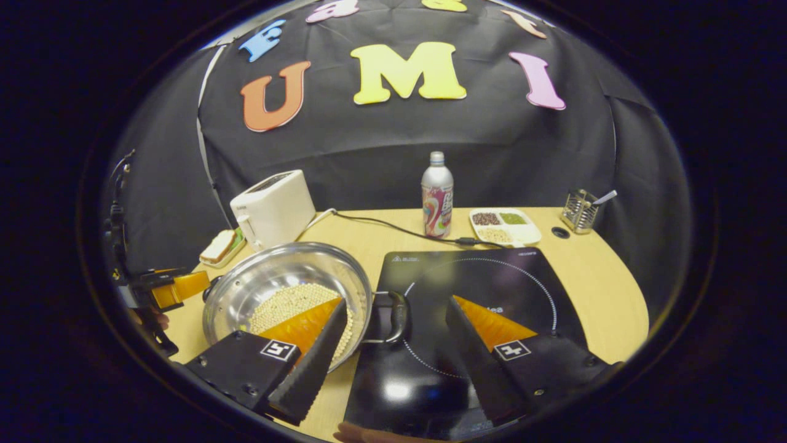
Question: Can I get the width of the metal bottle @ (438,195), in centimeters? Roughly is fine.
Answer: 6

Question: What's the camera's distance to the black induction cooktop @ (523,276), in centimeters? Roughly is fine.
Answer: 24

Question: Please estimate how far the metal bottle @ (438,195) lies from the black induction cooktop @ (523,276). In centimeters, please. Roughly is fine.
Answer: 23

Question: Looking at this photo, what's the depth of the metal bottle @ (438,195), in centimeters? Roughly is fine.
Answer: 38

